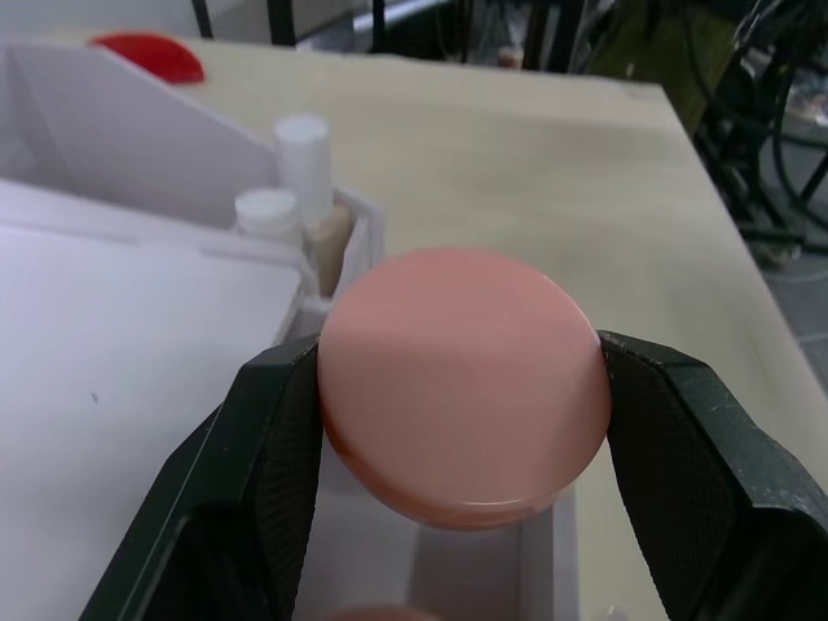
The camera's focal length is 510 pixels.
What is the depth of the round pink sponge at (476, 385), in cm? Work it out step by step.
Physical size: about 5.2 cm
Edge pixels: (322, 408), (605, 367)
Size in pixels = sqrt((605 - 322)^2 + (408 - 367)^2) = 286 px
Distance = focal length * physical size / size in pixels = 510 * 5.2 / 286 = 9.3 cm
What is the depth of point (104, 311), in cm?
14.4
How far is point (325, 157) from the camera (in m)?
0.23
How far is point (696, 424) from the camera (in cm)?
6.5
